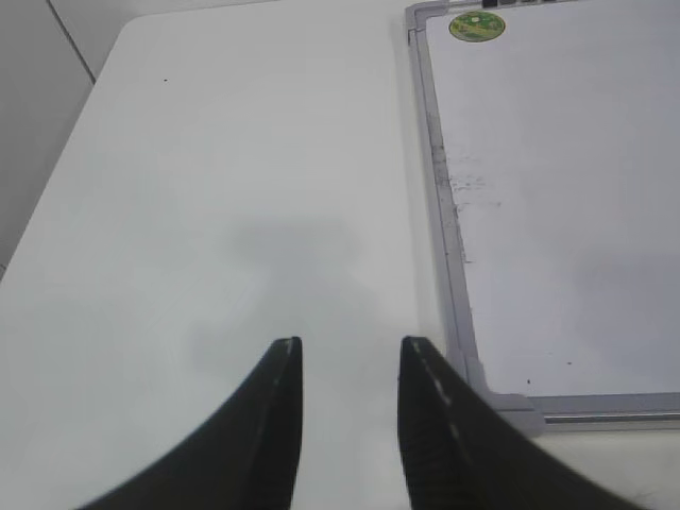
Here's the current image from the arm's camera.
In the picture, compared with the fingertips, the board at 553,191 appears higher.
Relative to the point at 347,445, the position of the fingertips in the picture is higher.
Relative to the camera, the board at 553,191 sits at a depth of 38.2 cm.
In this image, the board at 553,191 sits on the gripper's right.
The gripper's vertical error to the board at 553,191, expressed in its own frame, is 3.0 cm down.
